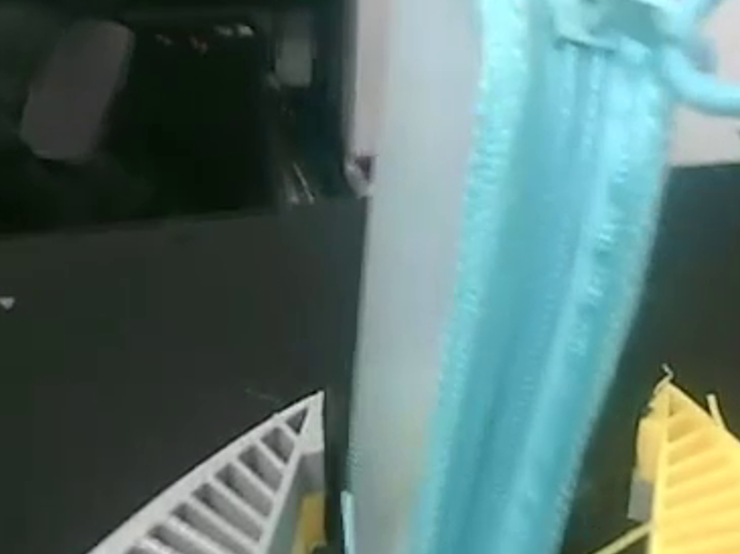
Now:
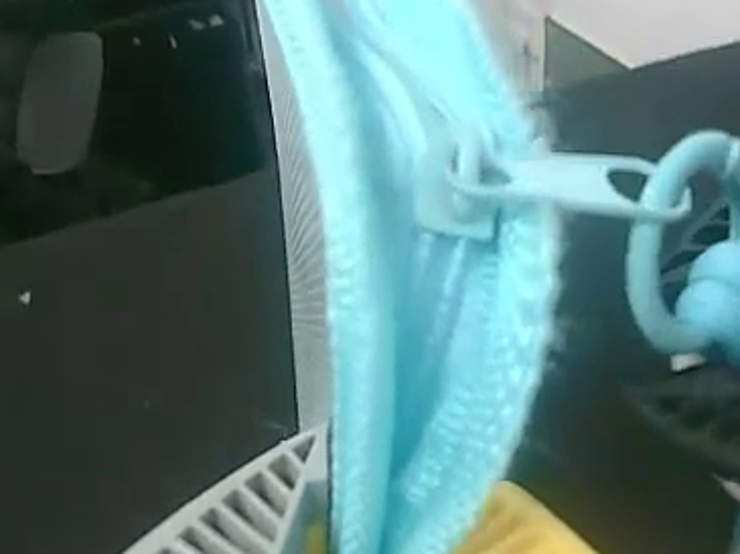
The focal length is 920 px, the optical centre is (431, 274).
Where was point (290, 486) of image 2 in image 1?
on the gripper
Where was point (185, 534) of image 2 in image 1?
on the gripper
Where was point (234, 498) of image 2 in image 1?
on the gripper
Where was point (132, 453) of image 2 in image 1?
out of view
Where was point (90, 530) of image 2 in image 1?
out of view
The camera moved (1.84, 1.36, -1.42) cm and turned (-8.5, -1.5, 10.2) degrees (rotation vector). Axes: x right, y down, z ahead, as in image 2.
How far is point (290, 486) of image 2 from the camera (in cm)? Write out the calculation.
Same point in image 1: it moves with the camera, so can't triangulate
Depth by eye ≈ 11.7 cm
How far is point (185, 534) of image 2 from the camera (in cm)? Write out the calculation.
Same point in image 1: it moves with the camera, so can't triangulate
Depth by eye ≈ 10.6 cm
